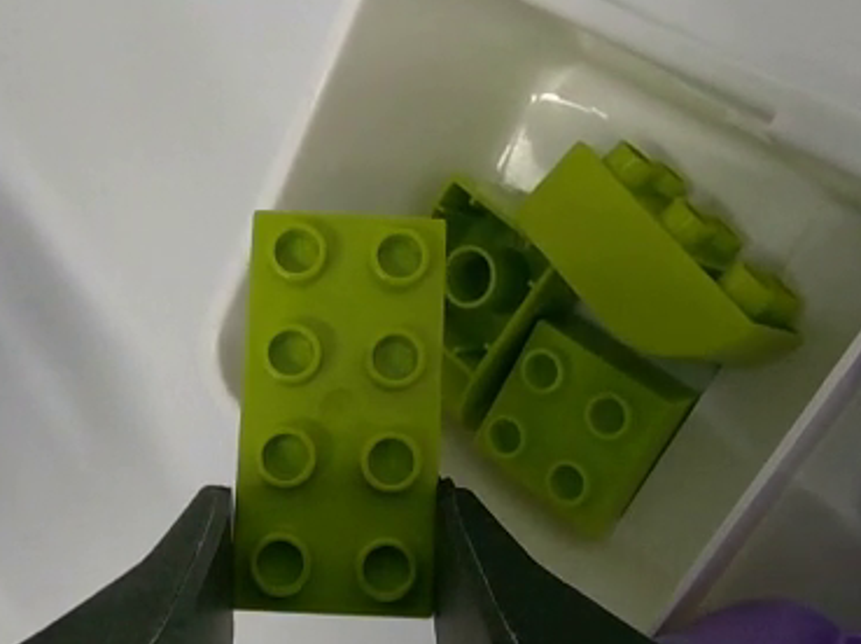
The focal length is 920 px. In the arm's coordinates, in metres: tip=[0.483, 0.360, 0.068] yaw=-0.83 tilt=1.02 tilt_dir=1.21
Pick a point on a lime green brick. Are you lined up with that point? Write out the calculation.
Lime green brick: pixel (341, 416)
Going straight down, the gripper lands at: (338, 504)
Error right in the picture ≈ 0.004 m
Error up in the picture ≈ 0.014 m
Picture right, in the arm's axes = (cos(yaw), sin(yaw)) = (cos(-0.83), sin(-0.83)) = (0.675, -0.738)
Picture up, in the arm's axes = (-sin(yaw), cos(yaw)) = (0.738, 0.675)
Move = error right × picture right + error up × picture up = 0.004 × (0.675, -0.738) + 0.014 × (0.738, 0.675) = (0.013, 0.006) m
Goal = tip + move = (0.483, 0.360) + (0.013, 0.006) = (0.496, 0.366) m
Length of the move = √(0.013² + 0.006²) = 0.014 m
Lined up (within 0.02 m)? 0.014 < 0.02, so yes
